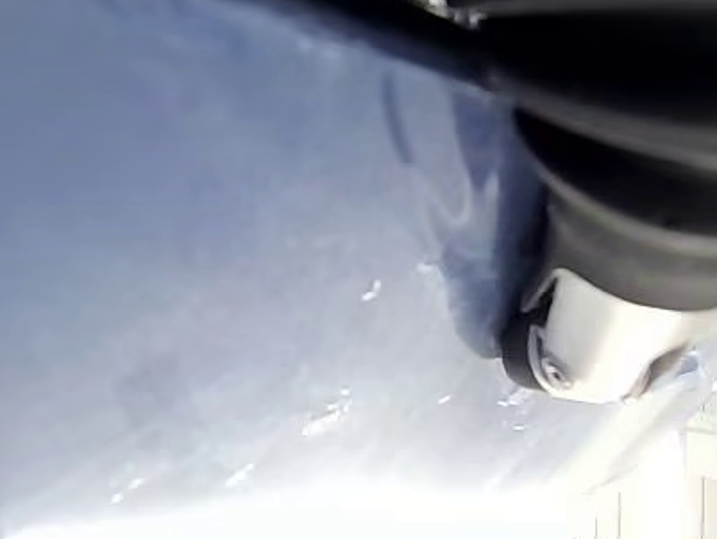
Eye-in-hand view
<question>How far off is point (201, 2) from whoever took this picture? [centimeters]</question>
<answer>Its depth is about 5.5 cm.</answer>
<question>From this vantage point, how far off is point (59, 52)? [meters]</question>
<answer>It's 0.054 m away.</answer>
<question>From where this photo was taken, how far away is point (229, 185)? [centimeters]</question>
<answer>Roughly 6.4 cm.</answer>
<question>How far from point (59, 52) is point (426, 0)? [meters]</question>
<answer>Best guess: 0.041 m.</answer>
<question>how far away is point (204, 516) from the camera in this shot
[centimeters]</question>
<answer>Around 8.6 cm.</answer>
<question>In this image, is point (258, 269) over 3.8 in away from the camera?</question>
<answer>No.</answer>
